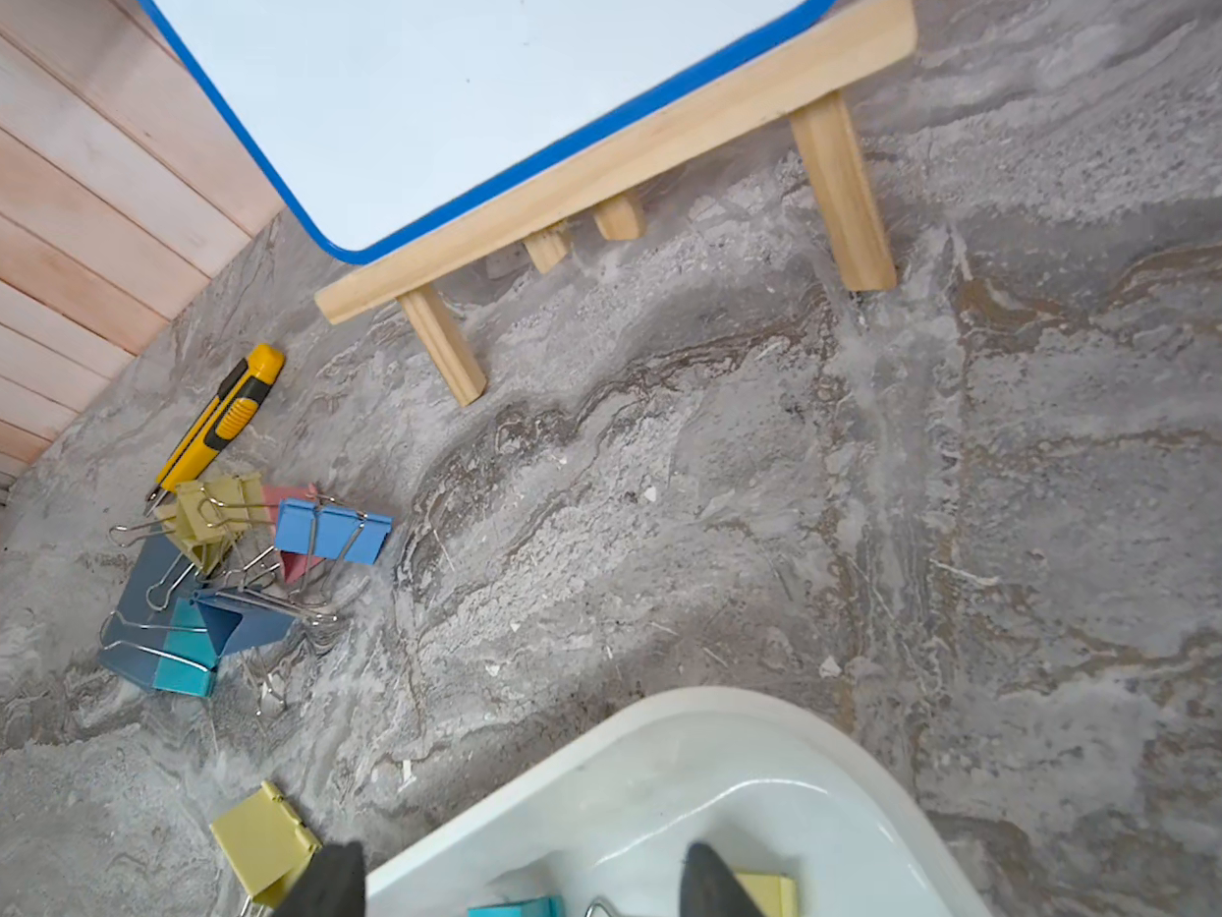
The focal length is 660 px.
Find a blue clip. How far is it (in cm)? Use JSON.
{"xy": [333, 532], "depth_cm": 33.1}
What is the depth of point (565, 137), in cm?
21.9
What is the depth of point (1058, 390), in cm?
19.4
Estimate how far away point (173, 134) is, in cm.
54.0
